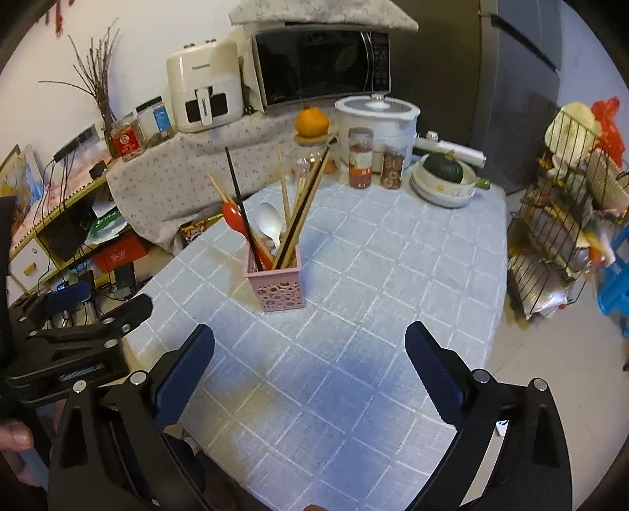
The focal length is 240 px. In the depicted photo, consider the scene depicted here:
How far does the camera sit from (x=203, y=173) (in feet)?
2.295

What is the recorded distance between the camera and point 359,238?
467 mm

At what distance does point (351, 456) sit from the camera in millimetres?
225

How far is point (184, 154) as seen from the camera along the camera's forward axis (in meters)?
0.637

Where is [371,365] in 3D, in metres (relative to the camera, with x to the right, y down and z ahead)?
(0.085, 0.147, 0.308)

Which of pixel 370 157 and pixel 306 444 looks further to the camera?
pixel 370 157

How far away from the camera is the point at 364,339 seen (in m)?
0.336

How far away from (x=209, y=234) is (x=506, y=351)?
2.809ft

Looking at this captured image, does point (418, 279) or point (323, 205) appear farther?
point (323, 205)

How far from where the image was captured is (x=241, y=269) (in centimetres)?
44.2

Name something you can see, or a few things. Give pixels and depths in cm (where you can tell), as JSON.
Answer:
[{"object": "wire rack", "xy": [558, 243]}, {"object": "white rice cooker", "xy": [379, 118], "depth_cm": 48.3}, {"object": "cloth-covered counter", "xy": [189, 173], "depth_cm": 67.9}, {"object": "green squash", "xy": [444, 177], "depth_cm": 46.1}]

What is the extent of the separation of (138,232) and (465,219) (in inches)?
38.53

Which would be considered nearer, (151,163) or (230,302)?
(230,302)

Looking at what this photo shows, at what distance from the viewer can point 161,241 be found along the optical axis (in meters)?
0.740

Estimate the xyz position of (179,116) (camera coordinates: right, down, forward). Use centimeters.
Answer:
(-41.0, -44.9, 57.9)

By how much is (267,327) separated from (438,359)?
31.3cm

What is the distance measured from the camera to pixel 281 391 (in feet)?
0.969

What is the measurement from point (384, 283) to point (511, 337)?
0.526 metres
